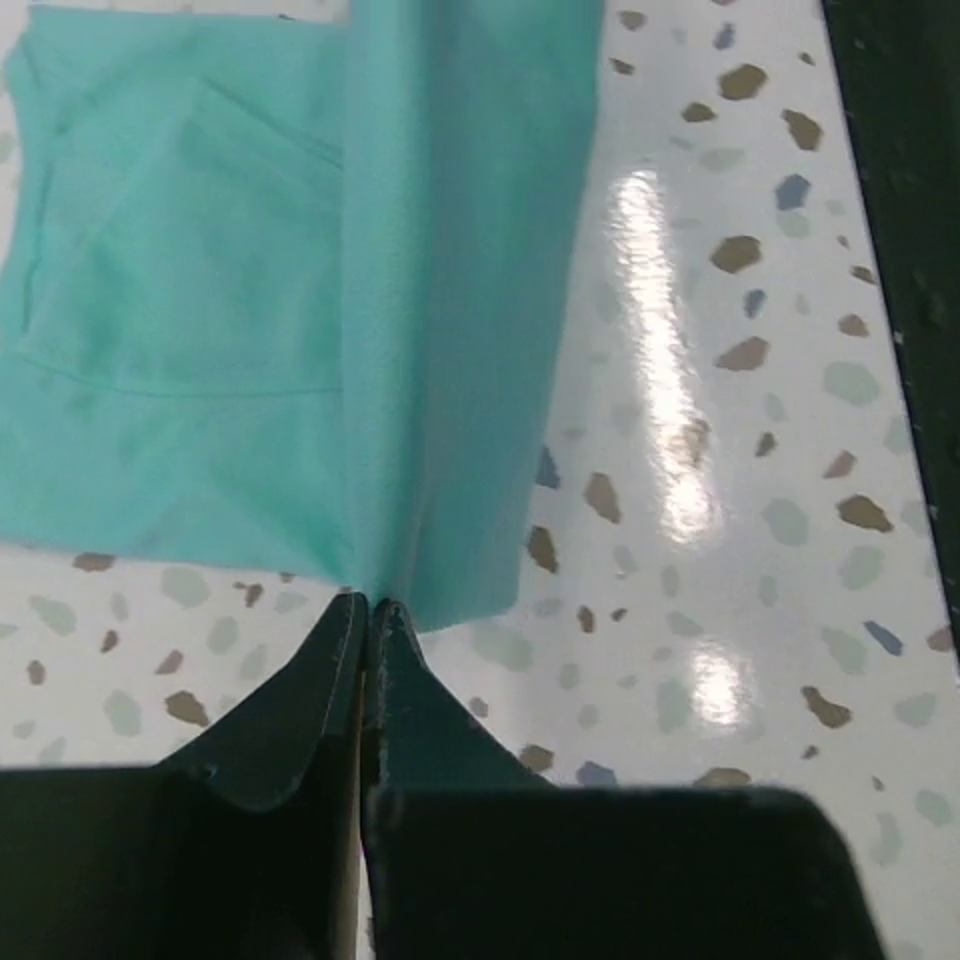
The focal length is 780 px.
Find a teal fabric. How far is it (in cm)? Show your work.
Pixel: (287, 275)
Edges: (17, 227), (561, 322)
Size in the image = sqrt((561 - 17)**2 + (322 - 227)**2) = 552 px
Real size ~ 24.3 cm
Depth = focal length * real size / size in the image = 780 * 24.3 / 552 = 34.3 cm
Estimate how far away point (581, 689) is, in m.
0.298
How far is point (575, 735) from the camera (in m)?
0.297
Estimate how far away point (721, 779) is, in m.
0.289
